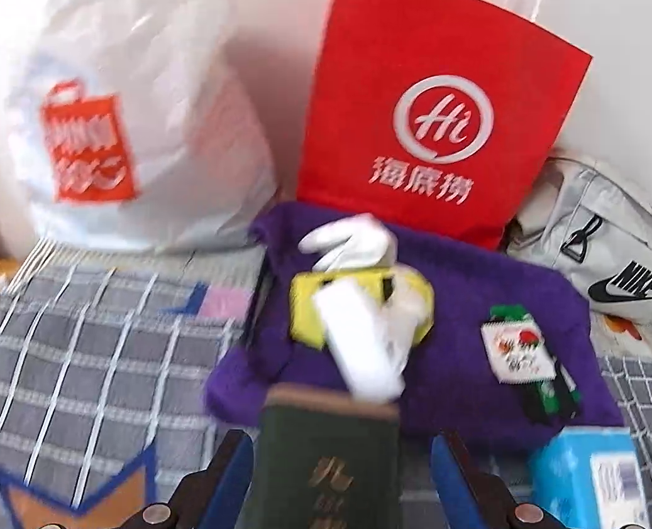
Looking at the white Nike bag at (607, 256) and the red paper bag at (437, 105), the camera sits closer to the red paper bag.
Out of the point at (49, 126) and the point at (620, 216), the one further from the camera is the point at (620, 216).
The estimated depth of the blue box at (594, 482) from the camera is 18.7 centimetres.
